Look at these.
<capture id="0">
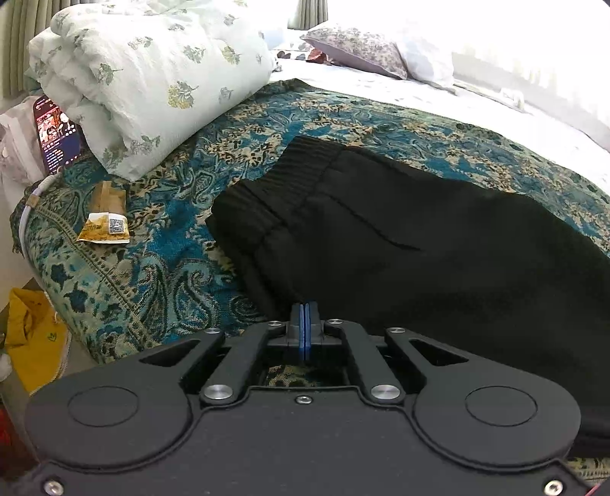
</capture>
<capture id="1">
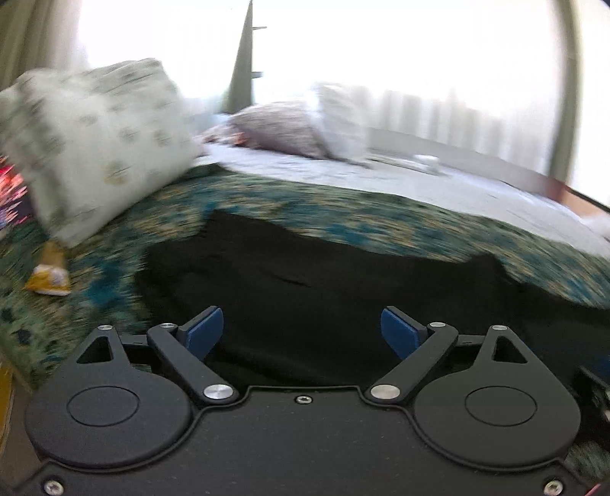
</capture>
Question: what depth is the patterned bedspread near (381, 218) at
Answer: 50.8 cm

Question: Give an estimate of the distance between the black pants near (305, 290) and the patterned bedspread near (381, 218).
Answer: 31.3 cm

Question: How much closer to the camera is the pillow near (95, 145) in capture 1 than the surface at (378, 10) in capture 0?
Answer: 82.9 cm

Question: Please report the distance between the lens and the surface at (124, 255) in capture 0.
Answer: 20.5 cm

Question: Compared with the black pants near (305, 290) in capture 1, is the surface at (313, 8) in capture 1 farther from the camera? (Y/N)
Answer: Y

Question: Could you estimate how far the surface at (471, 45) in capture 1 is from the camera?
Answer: 122.8 cm

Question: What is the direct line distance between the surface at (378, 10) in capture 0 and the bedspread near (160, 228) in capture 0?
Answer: 165.1 cm

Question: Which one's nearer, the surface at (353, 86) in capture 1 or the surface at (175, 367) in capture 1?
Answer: The surface at (175, 367) in capture 1

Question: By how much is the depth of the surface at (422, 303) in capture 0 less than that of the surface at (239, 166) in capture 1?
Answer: 63.1 cm

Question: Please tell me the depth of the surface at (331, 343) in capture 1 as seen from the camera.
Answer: 19.6 cm

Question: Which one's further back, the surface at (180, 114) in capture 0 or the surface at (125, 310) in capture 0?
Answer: The surface at (180, 114) in capture 0

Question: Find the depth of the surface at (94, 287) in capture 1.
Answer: 20.2 cm

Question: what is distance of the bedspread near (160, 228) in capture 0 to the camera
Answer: 20.1 cm

